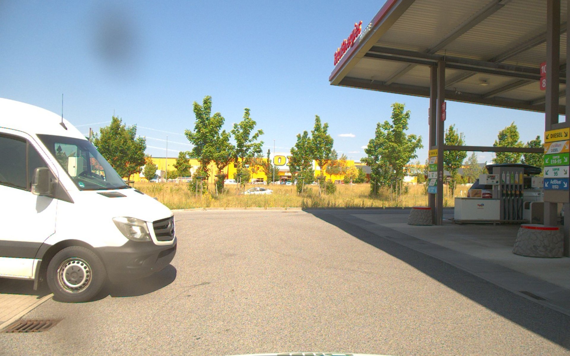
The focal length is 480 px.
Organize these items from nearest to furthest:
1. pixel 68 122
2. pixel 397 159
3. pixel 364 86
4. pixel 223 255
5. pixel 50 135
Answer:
1. pixel 50 135
2. pixel 68 122
3. pixel 223 255
4. pixel 364 86
5. pixel 397 159

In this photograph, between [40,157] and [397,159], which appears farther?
[397,159]

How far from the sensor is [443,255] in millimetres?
10063

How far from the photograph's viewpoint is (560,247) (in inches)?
444

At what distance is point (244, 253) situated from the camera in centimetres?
1000

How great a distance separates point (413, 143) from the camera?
103 ft

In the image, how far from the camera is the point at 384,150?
3197 cm

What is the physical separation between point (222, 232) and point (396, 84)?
12441 millimetres

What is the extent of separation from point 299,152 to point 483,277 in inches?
1238

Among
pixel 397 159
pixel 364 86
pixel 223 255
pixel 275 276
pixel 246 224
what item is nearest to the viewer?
pixel 275 276

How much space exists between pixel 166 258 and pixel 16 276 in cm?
186

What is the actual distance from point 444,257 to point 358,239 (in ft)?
10.3

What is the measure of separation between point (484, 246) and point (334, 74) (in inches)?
473

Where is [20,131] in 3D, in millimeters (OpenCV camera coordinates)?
(-3490, -533, 6205)

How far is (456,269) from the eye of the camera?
27.5 ft

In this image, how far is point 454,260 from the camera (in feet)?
30.6

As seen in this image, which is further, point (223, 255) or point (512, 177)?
point (512, 177)

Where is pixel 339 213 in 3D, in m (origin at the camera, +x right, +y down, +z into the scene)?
(2.36, 1.74, 22.93)

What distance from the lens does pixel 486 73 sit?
1786 centimetres

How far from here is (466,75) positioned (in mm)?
19600

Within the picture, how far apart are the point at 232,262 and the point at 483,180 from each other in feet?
39.1

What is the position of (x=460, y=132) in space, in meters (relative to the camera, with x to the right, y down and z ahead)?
(13.68, -3.28, 38.29)

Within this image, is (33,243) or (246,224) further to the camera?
(246,224)
